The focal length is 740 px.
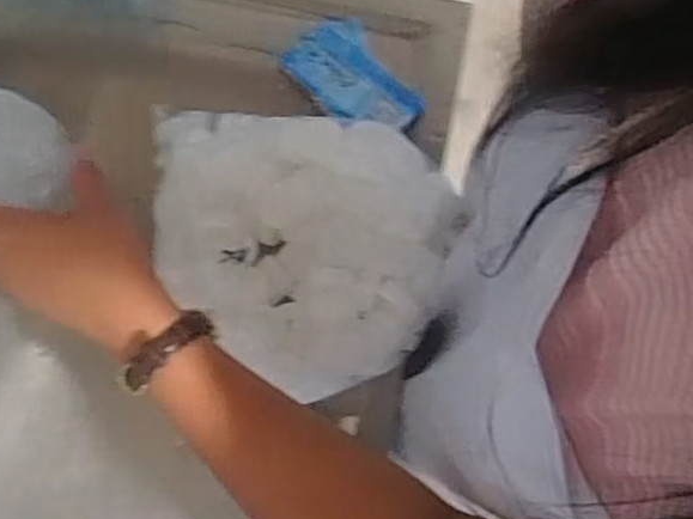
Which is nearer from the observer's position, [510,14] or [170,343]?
[170,343]

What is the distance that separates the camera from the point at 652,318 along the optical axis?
24.0cm

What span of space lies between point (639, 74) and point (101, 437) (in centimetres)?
43.2

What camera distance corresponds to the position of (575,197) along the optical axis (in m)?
0.28

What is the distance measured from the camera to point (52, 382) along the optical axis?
524mm

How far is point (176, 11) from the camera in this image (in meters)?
0.57

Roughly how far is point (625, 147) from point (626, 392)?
0.08 metres

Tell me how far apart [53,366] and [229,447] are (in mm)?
204

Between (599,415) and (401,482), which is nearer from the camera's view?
(599,415)

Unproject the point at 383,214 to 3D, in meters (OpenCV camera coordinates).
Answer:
(0.025, -0.030, 0.501)

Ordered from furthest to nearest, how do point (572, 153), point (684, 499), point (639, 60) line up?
point (572, 153)
point (639, 60)
point (684, 499)

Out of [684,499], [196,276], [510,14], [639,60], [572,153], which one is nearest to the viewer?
[684,499]

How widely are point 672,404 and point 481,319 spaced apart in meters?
0.12

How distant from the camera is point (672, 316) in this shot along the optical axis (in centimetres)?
23.5

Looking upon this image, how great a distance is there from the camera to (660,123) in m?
0.24

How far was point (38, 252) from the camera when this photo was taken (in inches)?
15.51

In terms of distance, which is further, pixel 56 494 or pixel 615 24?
pixel 56 494

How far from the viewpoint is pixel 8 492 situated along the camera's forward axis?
520 millimetres

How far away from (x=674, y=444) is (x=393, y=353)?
280mm

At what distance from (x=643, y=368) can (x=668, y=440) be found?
0.075ft

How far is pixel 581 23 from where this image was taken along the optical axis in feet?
0.90

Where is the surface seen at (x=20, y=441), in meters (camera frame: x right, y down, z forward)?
(-0.233, 0.130, 0.523)

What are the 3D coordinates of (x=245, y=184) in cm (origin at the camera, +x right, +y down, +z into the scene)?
(-6.9, -5.1, 50.6)
